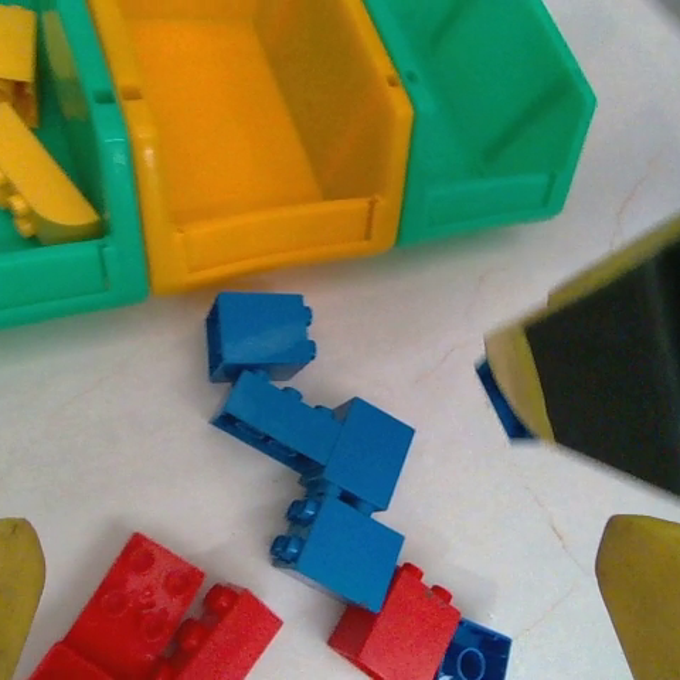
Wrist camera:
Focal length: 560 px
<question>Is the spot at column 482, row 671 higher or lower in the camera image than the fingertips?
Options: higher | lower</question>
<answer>lower</answer>
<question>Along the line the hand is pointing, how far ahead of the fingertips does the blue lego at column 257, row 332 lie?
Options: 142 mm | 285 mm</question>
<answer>142 mm</answer>
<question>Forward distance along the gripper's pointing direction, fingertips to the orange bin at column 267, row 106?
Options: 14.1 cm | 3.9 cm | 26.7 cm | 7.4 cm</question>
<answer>26.7 cm</answer>
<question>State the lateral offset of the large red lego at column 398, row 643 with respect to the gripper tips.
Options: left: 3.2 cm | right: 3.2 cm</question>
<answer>right: 3.2 cm</answer>
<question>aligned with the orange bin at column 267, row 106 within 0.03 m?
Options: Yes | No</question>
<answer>No</answer>
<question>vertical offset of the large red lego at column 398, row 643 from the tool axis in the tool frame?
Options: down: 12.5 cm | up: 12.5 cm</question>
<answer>down: 12.5 cm</answer>
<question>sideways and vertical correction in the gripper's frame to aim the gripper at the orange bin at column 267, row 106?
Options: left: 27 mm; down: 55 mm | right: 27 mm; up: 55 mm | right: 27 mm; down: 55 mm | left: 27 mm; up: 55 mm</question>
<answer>left: 27 mm; up: 55 mm</answer>
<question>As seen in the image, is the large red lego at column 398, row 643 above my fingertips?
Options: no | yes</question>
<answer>no</answer>
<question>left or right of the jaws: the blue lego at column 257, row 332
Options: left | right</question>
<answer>left</answer>
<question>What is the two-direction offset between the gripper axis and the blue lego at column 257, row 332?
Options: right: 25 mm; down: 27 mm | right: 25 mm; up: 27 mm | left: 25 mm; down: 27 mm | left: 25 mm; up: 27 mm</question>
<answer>left: 25 mm; down: 27 mm</answer>
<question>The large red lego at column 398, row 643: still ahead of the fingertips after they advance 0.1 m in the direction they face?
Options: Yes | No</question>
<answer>No</answer>
